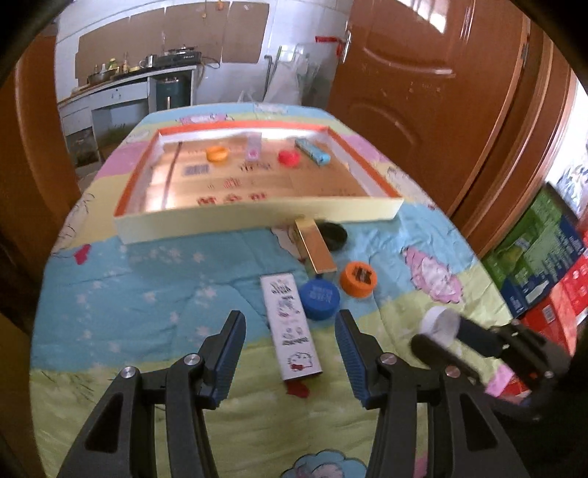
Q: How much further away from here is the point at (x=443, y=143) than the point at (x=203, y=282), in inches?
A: 12.2
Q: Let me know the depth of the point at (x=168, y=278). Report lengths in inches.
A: 6.2
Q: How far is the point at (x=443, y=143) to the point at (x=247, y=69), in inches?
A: 71.1
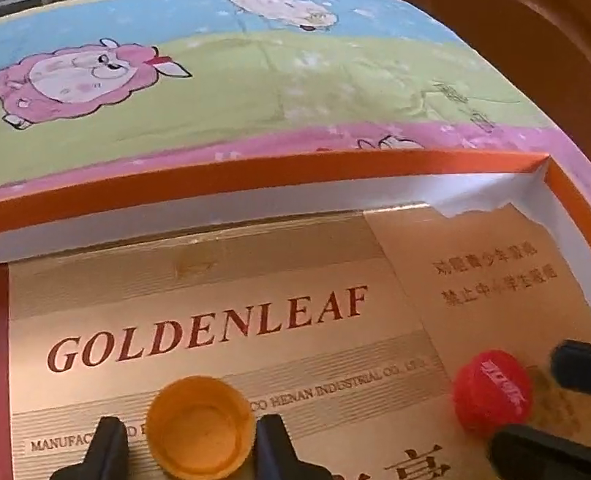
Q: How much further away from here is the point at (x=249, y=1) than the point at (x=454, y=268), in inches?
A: 7.1
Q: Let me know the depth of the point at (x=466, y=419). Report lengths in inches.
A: 5.2
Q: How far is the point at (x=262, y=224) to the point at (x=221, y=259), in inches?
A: 0.9
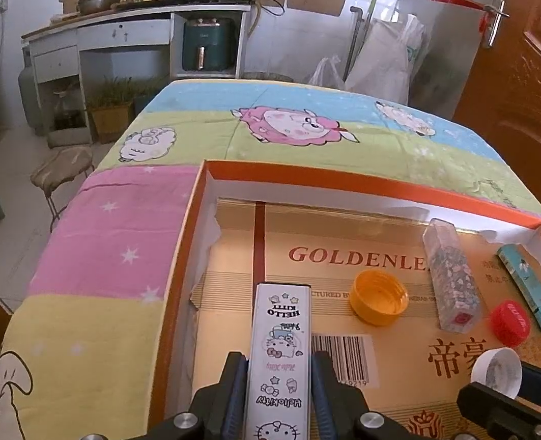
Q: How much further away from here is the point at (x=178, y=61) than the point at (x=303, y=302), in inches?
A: 49.3
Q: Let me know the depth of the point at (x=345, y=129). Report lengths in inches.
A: 13.4
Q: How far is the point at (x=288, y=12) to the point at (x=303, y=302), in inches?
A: 74.0
